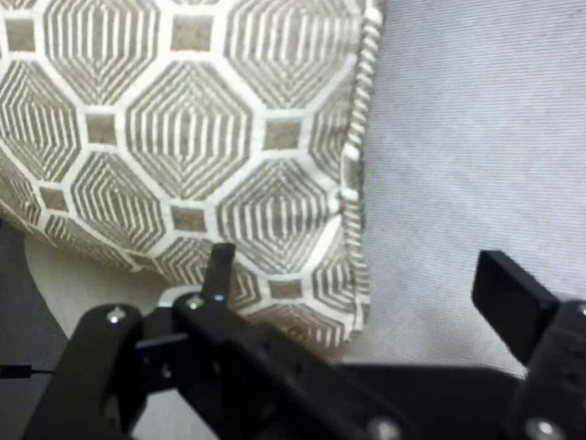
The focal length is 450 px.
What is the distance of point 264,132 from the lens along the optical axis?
0.479ft

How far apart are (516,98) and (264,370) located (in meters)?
0.169

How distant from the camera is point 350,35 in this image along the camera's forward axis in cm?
14.2

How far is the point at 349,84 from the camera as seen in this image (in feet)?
0.483

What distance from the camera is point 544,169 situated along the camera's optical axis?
0.636ft

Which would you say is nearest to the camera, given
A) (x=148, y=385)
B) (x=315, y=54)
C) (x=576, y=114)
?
(x=148, y=385)

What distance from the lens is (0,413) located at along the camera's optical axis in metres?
1.520

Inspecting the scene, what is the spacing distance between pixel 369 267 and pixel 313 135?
0.102 metres

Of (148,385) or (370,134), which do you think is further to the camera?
(370,134)

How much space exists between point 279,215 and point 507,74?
0.119 metres

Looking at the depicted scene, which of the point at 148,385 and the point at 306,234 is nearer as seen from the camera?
the point at 148,385

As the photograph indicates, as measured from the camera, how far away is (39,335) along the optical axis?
134.4 centimetres

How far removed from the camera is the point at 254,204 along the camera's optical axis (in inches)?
6.11

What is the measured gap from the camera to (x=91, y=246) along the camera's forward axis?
0.629ft

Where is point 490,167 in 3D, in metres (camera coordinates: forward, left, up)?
(0.202, -0.086, 0.023)

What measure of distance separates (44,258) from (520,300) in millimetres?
366

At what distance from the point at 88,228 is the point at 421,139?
0.155 m

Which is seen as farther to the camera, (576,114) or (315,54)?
(576,114)

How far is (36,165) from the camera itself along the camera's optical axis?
0.174m

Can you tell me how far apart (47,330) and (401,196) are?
4.603 ft

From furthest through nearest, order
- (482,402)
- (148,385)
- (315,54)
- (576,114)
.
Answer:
(576,114)
(315,54)
(148,385)
(482,402)

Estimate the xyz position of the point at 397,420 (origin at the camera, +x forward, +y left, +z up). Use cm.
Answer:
(7.1, -1.6, -3.1)

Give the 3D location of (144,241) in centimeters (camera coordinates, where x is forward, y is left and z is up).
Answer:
(17.3, 5.9, -0.8)
